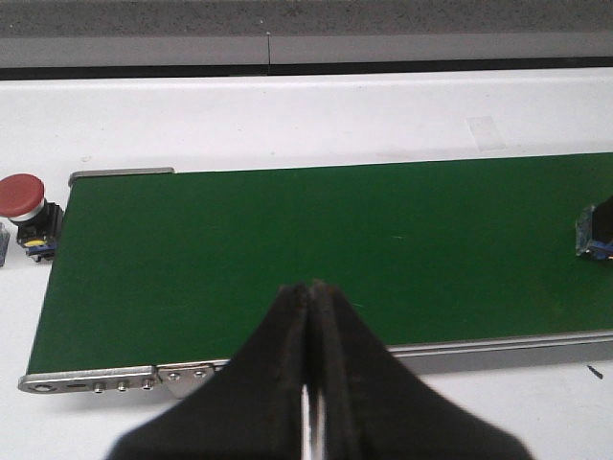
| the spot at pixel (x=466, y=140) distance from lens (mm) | 489 |
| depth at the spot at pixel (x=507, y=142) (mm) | 489 |
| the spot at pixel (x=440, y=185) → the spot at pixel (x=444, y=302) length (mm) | 99 |
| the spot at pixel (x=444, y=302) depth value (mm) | 314 |
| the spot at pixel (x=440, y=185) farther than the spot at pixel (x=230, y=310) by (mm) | 64 |
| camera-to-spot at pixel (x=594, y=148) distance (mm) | 489 |
